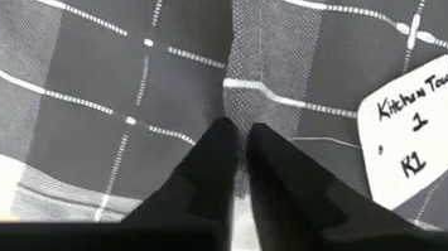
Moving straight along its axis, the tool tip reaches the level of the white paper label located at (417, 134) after 3.3 cm.
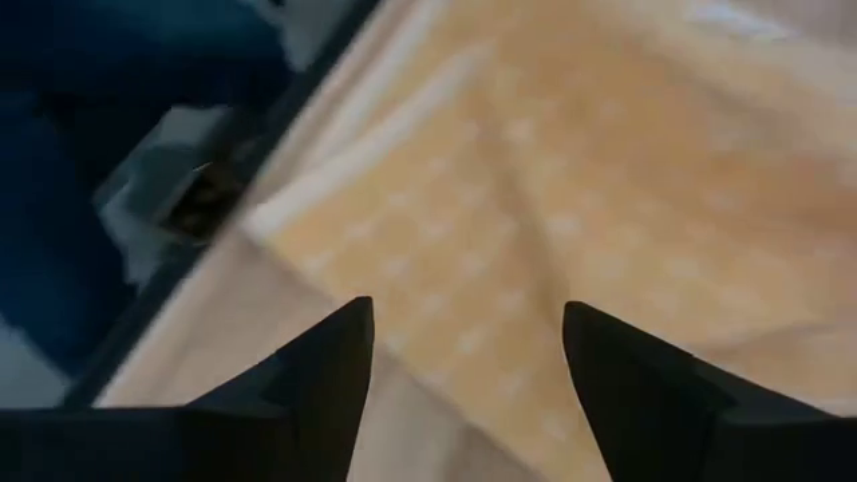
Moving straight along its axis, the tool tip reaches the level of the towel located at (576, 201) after 17.0 cm.
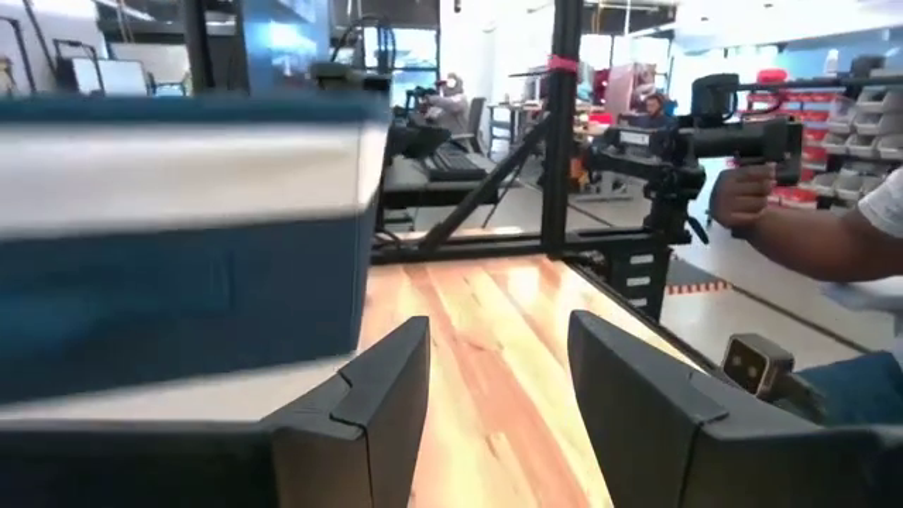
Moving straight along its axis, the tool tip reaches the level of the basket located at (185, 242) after 4.5 cm.
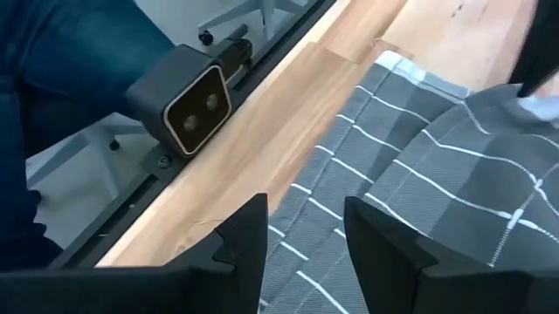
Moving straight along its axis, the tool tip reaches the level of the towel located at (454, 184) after 5.5 cm.
